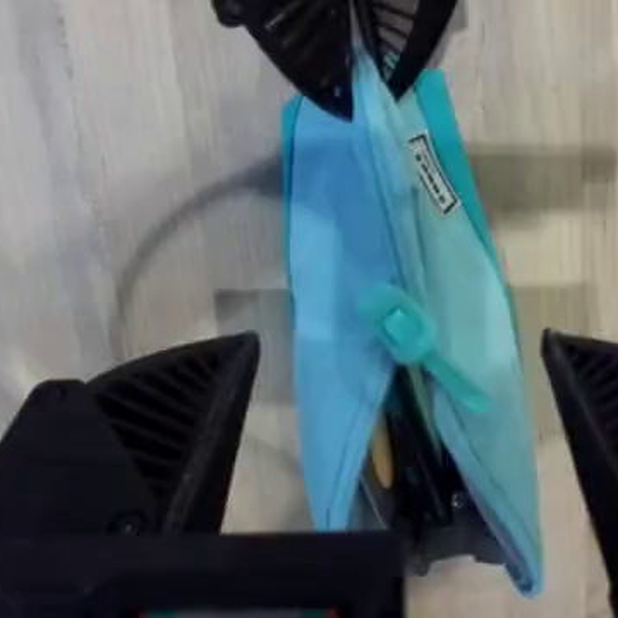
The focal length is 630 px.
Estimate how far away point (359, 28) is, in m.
0.213
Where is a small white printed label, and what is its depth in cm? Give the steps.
Position in the image: (445, 198)
Opposite edges: (413, 136), (450, 210)
Size in the image = sqrt((450 - 413)^2 + (210 - 136)^2) = 83 px
True size ≈ 3.3 cm
Depth = focal length * true size / size in the image = 630 * 3.3 / 83 = 25.0 cm
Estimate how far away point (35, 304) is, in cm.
30.5
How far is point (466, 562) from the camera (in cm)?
34.6
